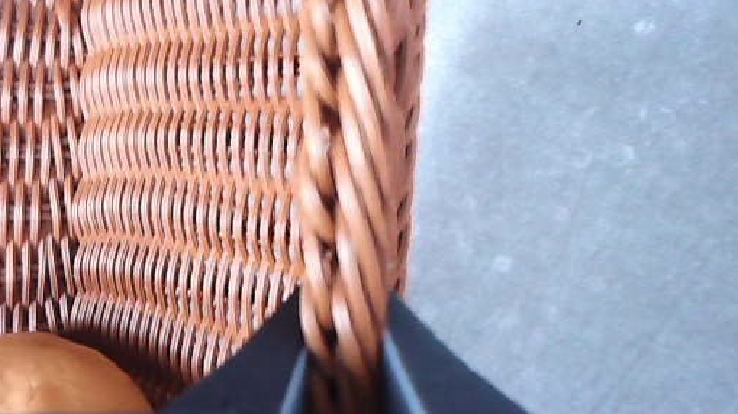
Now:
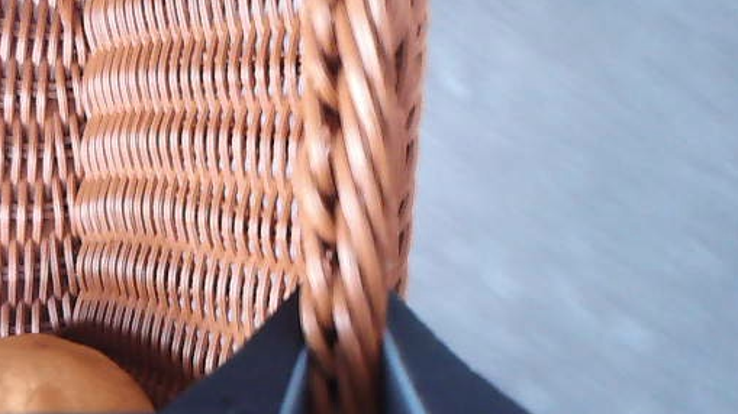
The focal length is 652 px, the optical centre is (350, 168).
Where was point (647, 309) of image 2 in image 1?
[522, 252]
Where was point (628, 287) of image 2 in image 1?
[509, 237]
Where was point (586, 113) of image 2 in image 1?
[487, 112]
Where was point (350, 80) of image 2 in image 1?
moved
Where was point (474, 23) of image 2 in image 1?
hidden
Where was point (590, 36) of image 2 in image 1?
[494, 58]
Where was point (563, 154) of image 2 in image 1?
[469, 141]
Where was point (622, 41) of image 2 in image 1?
[516, 61]
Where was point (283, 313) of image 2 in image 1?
on the gripper
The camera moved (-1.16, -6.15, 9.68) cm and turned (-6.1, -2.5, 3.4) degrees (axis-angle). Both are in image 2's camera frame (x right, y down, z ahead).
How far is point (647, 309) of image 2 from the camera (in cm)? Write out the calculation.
In image 1: (522, 252)
Lens distortion: small
With the camera's turn undone = (522, 252) rotated by (6.1, 2.5, -3.4) degrees = (554, 172)
Shift in y = 172 − 309 = -137 px
Pixels from centre = 172 − 168 = 4 px
Depth = (focal length × move down − pixels from centre × move ahead) ÷ shift = (652 × (-6.15) − 4 × 9.68) ÷ (-137) = (-4009.8 − 38.72) ÷ (-137) = -4048.52 ÷ (-137) = 29.6 cm
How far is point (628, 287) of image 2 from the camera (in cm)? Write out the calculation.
In image 1: (509, 237)
Lens distortion: small
With the camera's turn undone = (509, 237) rotated by (6.1, 2.5, -3.4) degrees = (540, 157)
Shift in y = 157 − 287 = -130 px
Pixels from centre = 157 − 168 = -11 px
Depth = (focal length × move down − pixels from centre × move ahead) ÷ shift = (652 × (-6.15) − (-11) × 9.68) ÷ (-130) = (-4009.8 − (-106.48)) ÷ (-130) = -3903.32 ÷ (-130) = 30.0 cm
